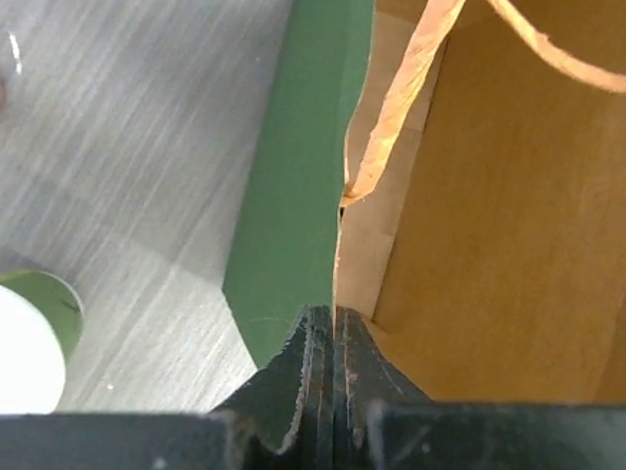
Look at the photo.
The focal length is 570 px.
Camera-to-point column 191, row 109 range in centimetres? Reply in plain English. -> Somewhere near 37.3 centimetres.
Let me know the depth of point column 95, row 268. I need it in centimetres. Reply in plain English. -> Somewhere near 37.6 centimetres.
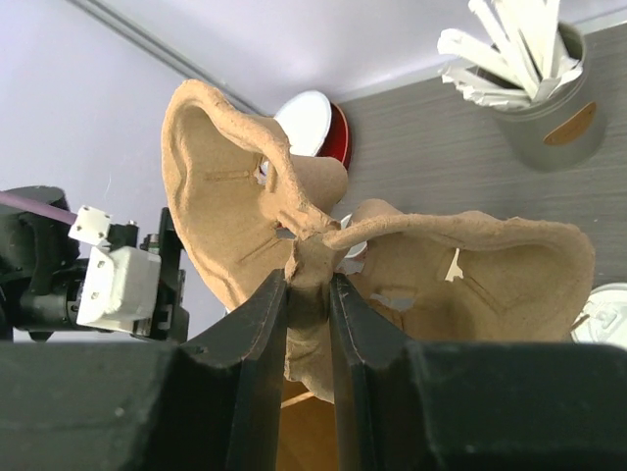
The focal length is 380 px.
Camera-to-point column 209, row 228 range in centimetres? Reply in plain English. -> Somewhere near 18.5 centimetres.
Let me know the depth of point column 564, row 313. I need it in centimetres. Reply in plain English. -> Somewhere near 14.3 centimetres.
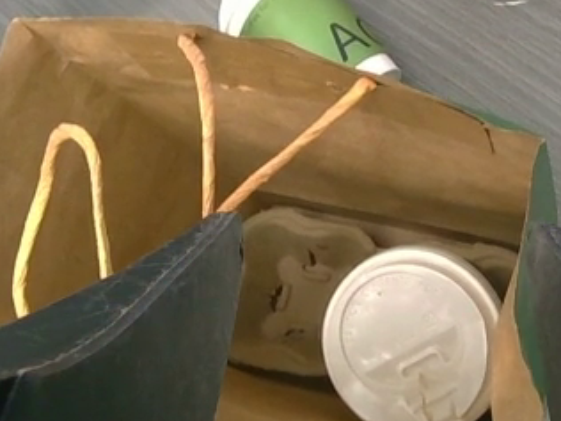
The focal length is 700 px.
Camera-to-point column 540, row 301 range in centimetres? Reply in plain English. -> Somewhere near 13.1 centimetres.
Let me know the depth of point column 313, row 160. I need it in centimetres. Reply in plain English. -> Somewhere near 34.9 centimetres.
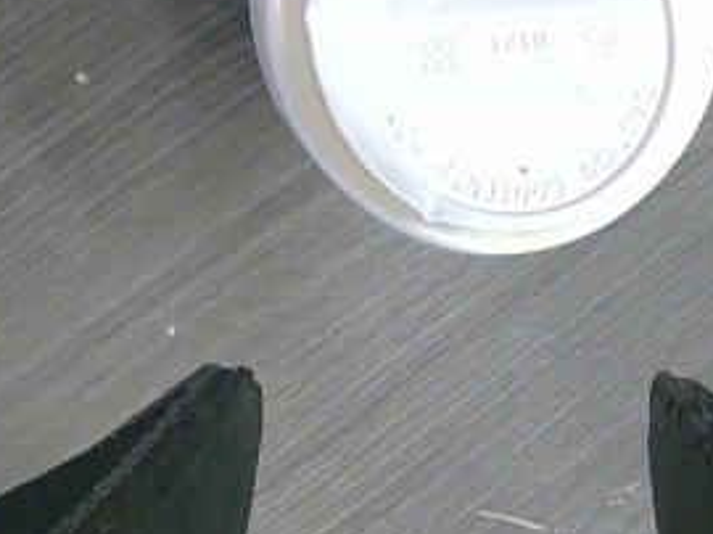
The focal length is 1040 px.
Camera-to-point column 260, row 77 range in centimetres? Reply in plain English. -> Somewhere near 29.0 centimetres.
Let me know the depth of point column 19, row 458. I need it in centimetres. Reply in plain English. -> Somewhere near 30.2 centimetres.
